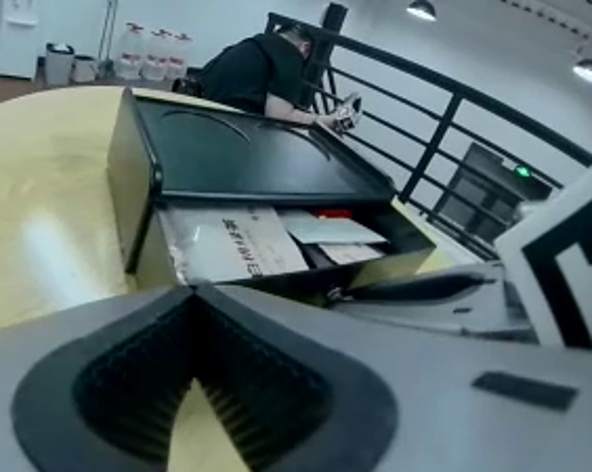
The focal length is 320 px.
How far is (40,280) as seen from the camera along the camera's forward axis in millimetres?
161

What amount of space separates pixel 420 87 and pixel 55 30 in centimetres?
486.7

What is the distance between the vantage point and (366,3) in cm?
497.5

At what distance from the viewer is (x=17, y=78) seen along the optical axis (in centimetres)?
146.9

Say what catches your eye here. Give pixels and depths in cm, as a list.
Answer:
- box [238,143]: 25.7 cm

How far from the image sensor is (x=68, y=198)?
0.703ft

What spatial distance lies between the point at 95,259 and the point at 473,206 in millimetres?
2098

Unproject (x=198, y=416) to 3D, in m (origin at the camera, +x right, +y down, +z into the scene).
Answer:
(-0.047, 0.104, 0.173)

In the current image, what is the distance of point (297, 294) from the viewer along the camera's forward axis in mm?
200

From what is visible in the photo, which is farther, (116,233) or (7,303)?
(116,233)

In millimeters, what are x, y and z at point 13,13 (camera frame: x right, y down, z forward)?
(-1790, -1365, 1145)

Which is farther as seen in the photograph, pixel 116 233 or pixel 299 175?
pixel 299 175

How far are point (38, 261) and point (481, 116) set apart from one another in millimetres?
5924

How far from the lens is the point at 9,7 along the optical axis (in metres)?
1.099

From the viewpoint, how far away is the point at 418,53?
501.7 centimetres

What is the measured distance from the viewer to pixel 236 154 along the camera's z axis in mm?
240

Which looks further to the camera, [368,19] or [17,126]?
[368,19]

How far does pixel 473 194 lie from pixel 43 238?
20.437 ft
